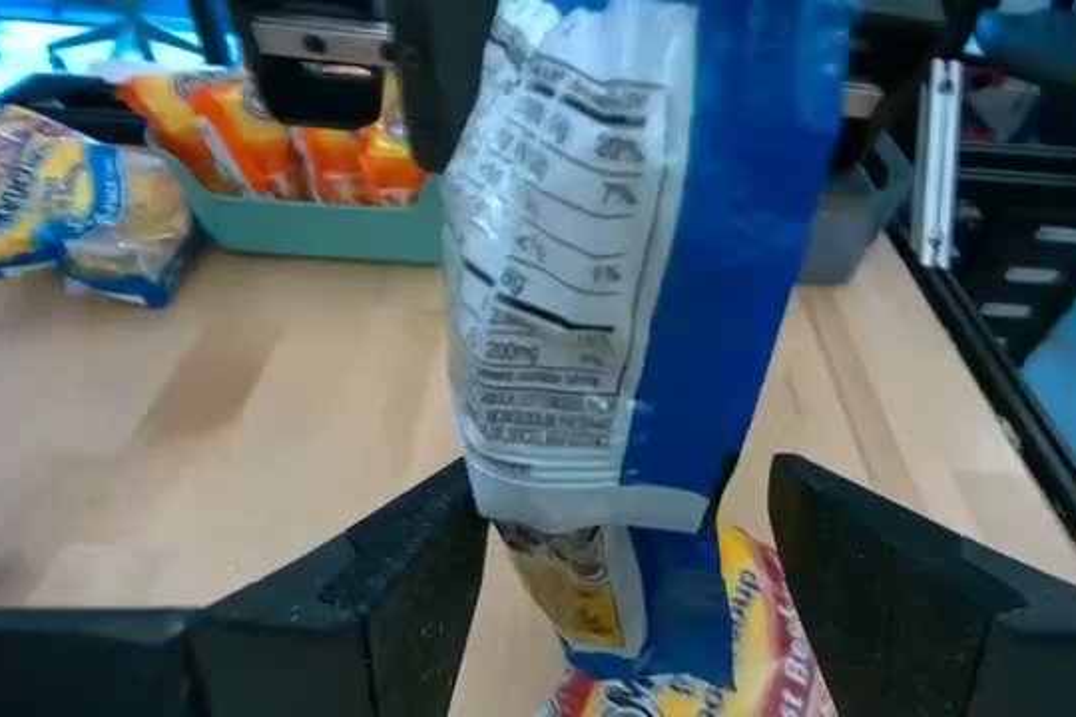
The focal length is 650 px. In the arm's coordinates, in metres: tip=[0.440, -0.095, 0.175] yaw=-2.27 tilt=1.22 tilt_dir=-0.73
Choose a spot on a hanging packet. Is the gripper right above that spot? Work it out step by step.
Hanging packet: at (592, 259)
Where the gripper would land: (627, 477)
Offset right in the image ≈ -0.011 m
Offset up in the image ≈ -0.008 m, ignoring height (the point only appears above the landing spot because of the viewpoint)
Image right, in the arm's axes = (cos(yaw), sin(yaw)) = (cos(-2.27), sin(-2.27)) = (-0.644, -0.765)
Image up, in the arm's axes = (-sin(yaw), cos(yaw)) = (0.765, -0.644)
Move = offset right · image right + offset up · image up = -0.011 · (-0.644, -0.765) + (-0.008) · (0.765, -0.644) = (0.001, 0.014) m
New position = tip + move = (0.440, -0.095) + (0.001, 0.014) = (0.441, -0.081) m
Length of the move = √(0.001² + 0.014²) = 0.014 m
Lined up (within 0.02 m)? 0.014 < 0.02, so yes
